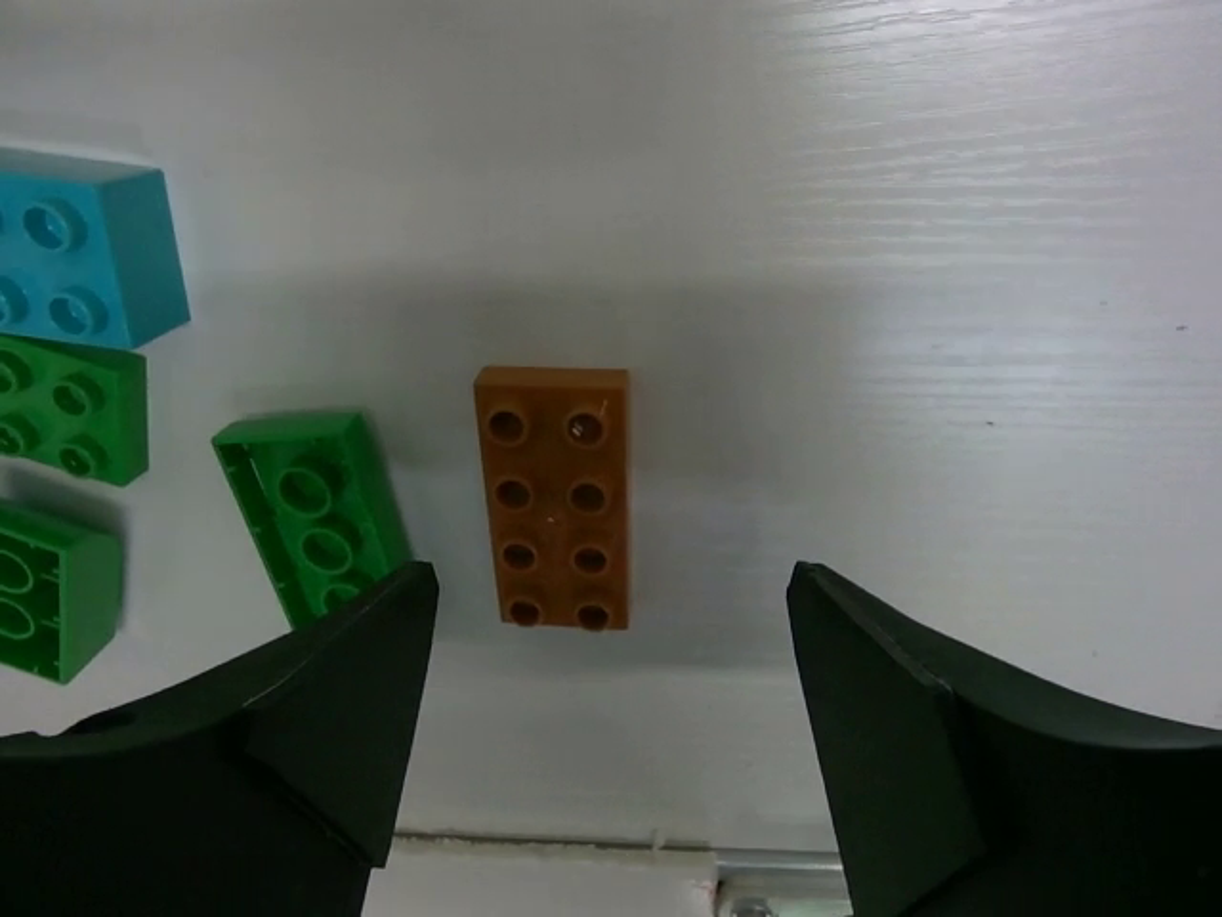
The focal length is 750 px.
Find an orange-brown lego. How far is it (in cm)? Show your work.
Pixel: (554, 425)
Opposite edges: (486, 499), (626, 497)
Apparent span = √((626 − 486)² + (499 − 497)²) = 140 px
Real span ≈ 2.9 cm
Distance = focal length × real span / apparent span = 750 × 2.9 / 140 = 15.5 cm
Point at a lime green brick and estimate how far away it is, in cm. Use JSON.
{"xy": [62, 568], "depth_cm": 17.1}
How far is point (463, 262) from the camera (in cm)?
14.8
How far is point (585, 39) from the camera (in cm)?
12.7
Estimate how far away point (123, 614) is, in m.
0.206
